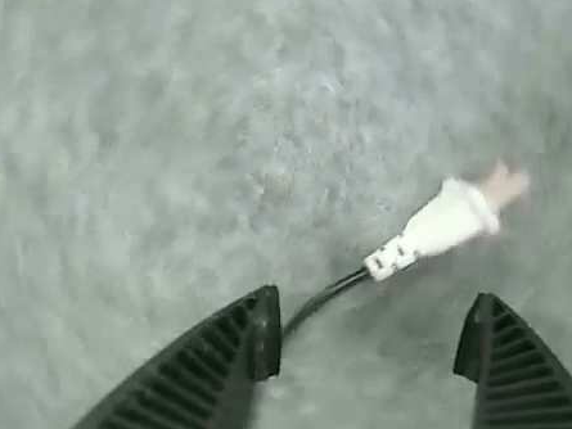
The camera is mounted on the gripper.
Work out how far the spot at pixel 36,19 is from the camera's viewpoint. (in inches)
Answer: 6.5 in or so.
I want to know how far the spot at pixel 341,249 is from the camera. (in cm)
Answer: I'd estimate 18.0 cm.
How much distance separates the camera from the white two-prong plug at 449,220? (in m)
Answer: The white two-prong plug at 449,220 sits about 0.186 m away.
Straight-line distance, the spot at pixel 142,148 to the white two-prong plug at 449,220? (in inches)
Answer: Around 3.8 in, point to point.
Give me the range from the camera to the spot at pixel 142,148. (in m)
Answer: The depth is 0.171 m.
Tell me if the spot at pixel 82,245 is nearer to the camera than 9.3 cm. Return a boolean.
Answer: False
